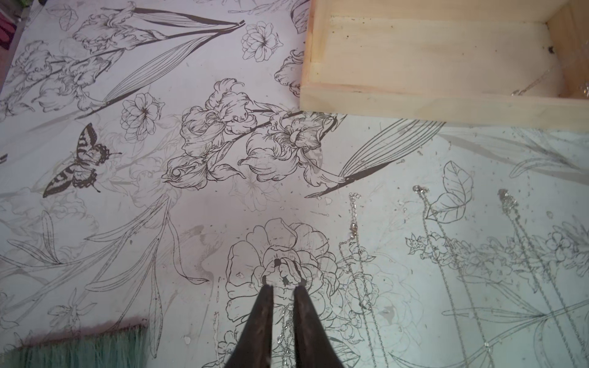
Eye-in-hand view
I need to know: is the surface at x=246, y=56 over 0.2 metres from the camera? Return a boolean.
True
